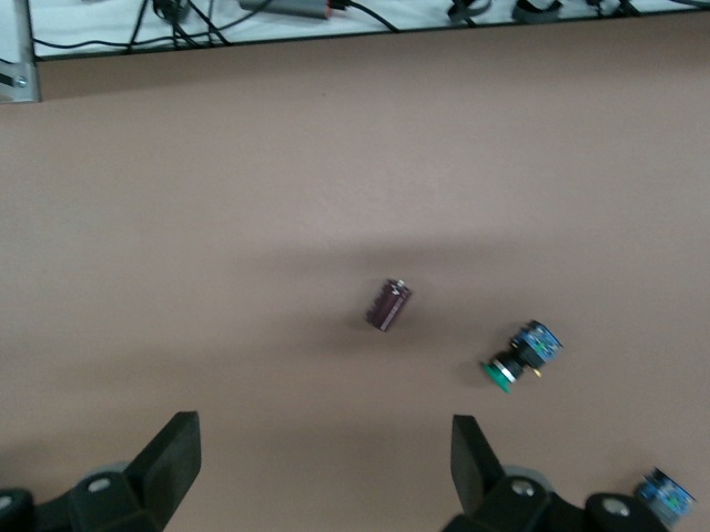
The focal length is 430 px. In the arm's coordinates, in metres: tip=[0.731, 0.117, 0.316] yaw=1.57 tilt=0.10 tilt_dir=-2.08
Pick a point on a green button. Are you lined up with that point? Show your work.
Green button: pixel (519, 355)
Where the gripper would land: (369, 301)
Offset right in the picture ≈ 0.159 m
Offset up in the picture ≈ -0.054 m
Picture right, in the arm's axes = (cos(yaw), sin(yaw)) = (cos(1.57), sin(1.57)) = (0.001, 1.000)
Picture up, in the arm's axes = (-sin(yaw), cos(yaw)) = (-1.000, 0.001)
Move = offset right × picture right + offset up × picture up = 0.159 × (0.001, 1.000) + (-0.054) × (-1.000, 0.001) = (0.054, 0.159) m
Target = tip + move = (0.731, 0.117) + (0.054, 0.159) = (0.785, 0.276) m
Length of the move = √(0.054² + 0.159²) = 0.168 m
Lined up (within 0.02 m)? 0.168 ≥ 0.02, so no
